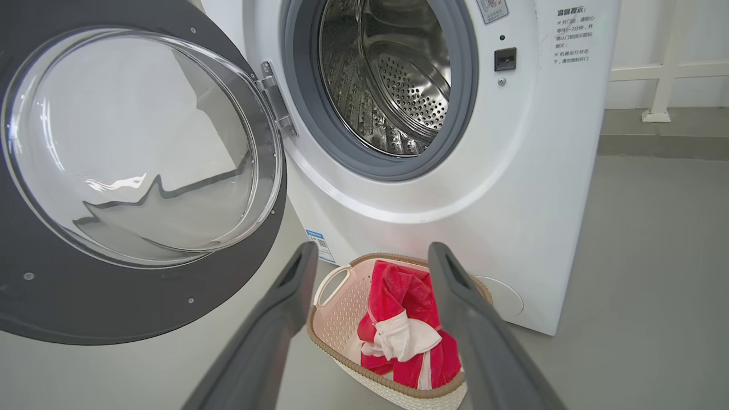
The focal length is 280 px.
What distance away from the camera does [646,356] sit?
421 millimetres

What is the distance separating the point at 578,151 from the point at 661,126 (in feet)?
2.787

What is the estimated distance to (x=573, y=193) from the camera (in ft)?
1.052

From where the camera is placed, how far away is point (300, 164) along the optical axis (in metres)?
0.606

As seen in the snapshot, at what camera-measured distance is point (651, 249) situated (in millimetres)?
572

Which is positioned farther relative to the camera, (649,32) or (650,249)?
(649,32)

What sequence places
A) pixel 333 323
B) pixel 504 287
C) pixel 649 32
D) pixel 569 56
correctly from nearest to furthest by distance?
pixel 569 56, pixel 504 287, pixel 333 323, pixel 649 32

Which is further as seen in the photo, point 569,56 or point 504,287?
point 504,287

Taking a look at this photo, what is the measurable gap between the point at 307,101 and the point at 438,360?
50.8 cm

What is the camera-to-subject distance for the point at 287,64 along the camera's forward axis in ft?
1.615

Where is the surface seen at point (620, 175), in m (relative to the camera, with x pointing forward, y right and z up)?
(0.785, 0.748, 0.076)

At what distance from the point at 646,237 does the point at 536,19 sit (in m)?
0.638

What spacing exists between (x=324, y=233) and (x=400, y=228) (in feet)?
0.799

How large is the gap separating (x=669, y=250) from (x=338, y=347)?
2.362 ft

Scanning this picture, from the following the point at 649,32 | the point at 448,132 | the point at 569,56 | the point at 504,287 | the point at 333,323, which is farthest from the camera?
the point at 649,32

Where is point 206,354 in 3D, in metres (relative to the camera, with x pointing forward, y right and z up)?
(0.644, -0.370, -0.362)

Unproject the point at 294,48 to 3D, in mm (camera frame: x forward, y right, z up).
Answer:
(471, -117, 259)

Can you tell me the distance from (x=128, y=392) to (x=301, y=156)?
26.68 inches

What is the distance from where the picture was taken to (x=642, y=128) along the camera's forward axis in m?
0.811

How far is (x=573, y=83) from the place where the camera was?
26.5cm

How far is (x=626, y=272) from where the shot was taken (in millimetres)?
550

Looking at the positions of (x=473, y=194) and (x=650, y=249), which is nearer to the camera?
(x=473, y=194)

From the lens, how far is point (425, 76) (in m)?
0.673
